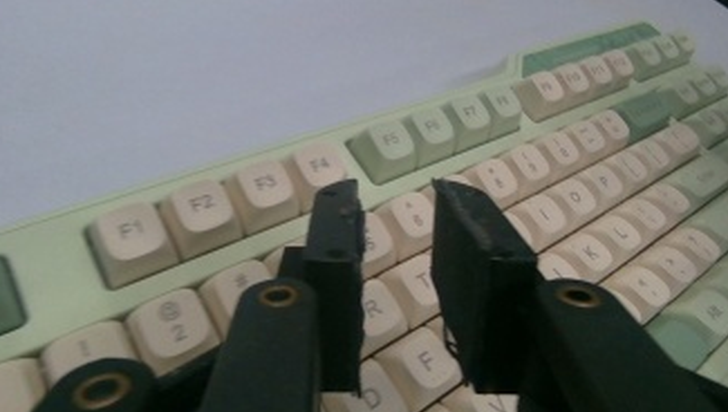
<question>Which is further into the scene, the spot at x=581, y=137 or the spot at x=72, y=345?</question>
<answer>spot at x=581, y=137</answer>
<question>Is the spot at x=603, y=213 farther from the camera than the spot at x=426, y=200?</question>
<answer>Yes.</answer>
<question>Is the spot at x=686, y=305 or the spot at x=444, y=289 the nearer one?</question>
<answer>spot at x=444, y=289</answer>
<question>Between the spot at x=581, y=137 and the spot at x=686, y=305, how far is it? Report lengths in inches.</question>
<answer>2.8</answer>
